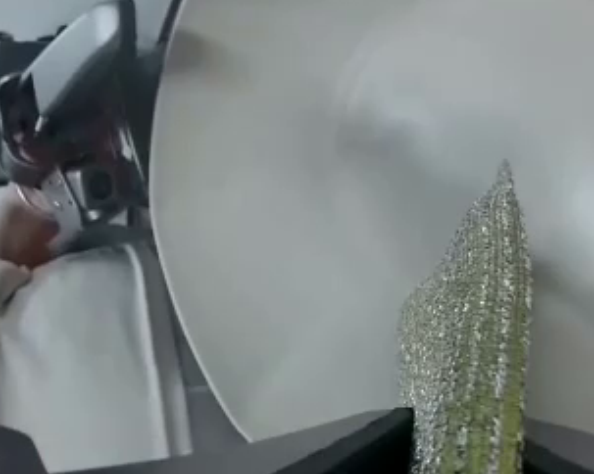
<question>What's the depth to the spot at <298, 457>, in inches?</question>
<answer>approximately 2.7 in</answer>
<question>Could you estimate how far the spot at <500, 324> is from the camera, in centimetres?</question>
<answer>approximately 6.1 cm</answer>
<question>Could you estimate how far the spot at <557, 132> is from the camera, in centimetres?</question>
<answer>approximately 10.7 cm</answer>
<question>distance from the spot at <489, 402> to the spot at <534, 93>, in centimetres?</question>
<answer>approximately 15.7 cm</answer>
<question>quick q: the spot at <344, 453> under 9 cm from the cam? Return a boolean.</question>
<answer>true</answer>
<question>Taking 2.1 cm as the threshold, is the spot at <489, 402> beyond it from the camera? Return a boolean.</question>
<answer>true</answer>
